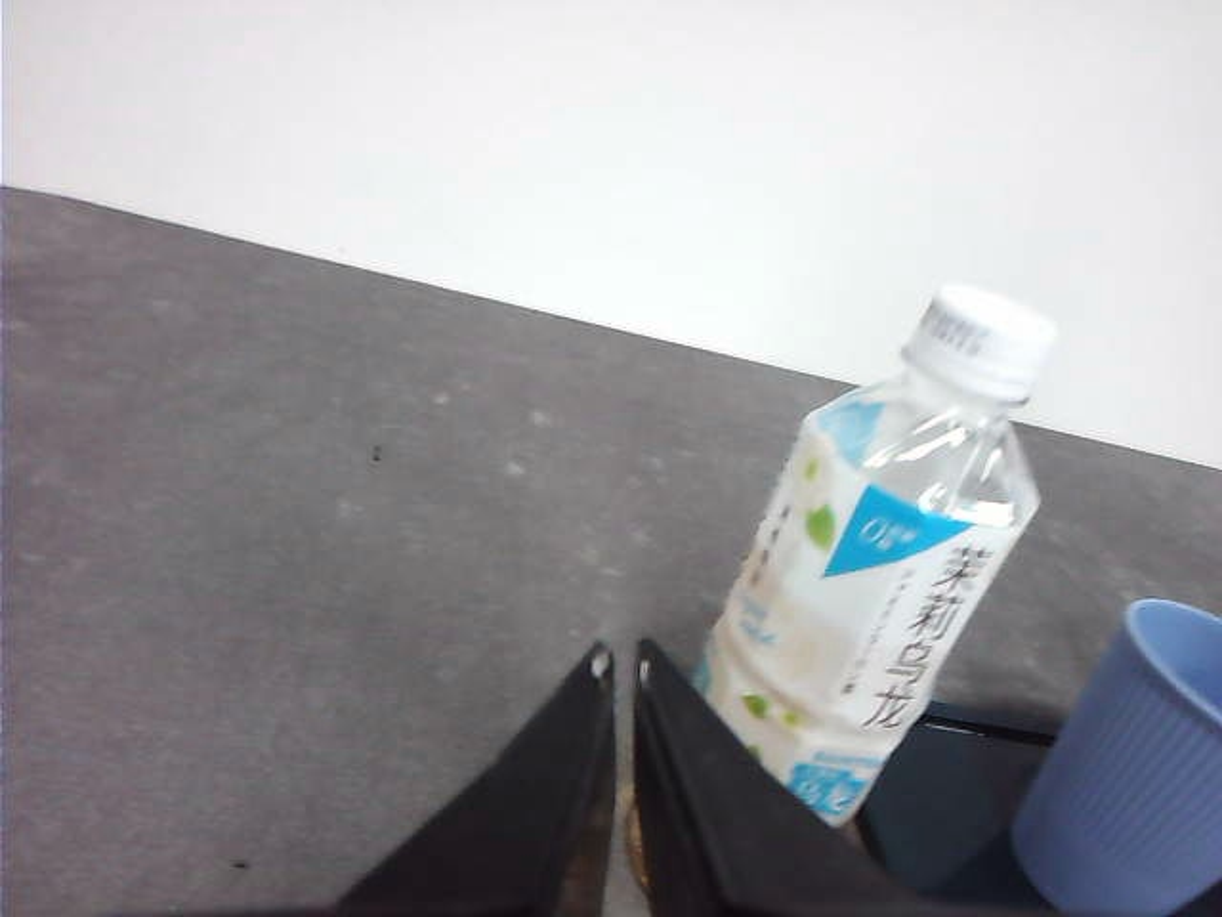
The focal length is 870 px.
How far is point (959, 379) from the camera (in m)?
0.205
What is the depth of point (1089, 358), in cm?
81.7
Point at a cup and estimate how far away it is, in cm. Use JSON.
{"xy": [1135, 765], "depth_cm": 29.9}
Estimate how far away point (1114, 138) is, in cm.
70.8
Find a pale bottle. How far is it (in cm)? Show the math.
Position in the image: (869, 591)
Endpoints: (777, 480), (981, 597)
Apparent size = sqrt((981 - 777)^2 + (597 - 480)^2) = 235 px
Real size ≈ 5.9 cm
Depth = focal length * real size / apparent size = 870 * 5.9 / 235 = 21.8 cm
